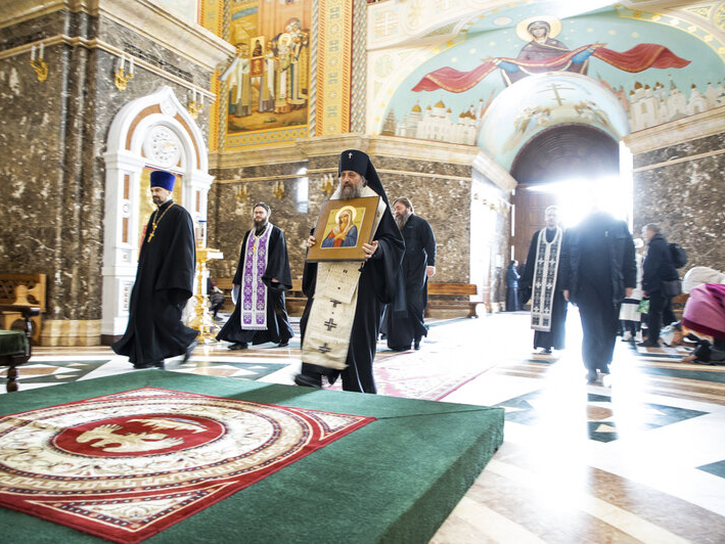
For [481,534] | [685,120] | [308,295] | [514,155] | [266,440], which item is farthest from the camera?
[514,155]

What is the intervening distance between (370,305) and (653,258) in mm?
5321

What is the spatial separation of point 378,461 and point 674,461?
1.46 metres

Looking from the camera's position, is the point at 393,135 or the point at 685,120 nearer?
the point at 685,120

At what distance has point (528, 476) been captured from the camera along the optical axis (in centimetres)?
220

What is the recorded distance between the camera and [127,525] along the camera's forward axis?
1.38 metres

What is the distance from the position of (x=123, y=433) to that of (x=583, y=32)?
12.6m

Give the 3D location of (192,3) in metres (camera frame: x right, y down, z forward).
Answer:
(-2.44, -3.87, 7.51)

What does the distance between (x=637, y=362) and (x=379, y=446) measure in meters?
4.70

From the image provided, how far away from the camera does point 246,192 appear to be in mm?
14030

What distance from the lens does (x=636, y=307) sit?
26.0 ft

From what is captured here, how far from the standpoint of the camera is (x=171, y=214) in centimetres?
500

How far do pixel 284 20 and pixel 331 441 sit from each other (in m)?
13.2

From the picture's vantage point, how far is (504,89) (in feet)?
43.0

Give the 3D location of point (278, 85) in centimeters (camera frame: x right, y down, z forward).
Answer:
(-214, -478, 1328)

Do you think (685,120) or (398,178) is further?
(398,178)

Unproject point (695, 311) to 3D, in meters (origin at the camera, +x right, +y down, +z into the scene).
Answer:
(1.44, 0.17, 2.20)

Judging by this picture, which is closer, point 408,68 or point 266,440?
point 266,440

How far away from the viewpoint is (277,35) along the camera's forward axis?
13.2 metres

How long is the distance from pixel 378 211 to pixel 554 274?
387 cm

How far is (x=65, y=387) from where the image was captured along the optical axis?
3.20 metres

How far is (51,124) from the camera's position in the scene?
6295 millimetres

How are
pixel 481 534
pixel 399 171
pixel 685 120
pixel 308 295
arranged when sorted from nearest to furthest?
pixel 481 534, pixel 308 295, pixel 685 120, pixel 399 171
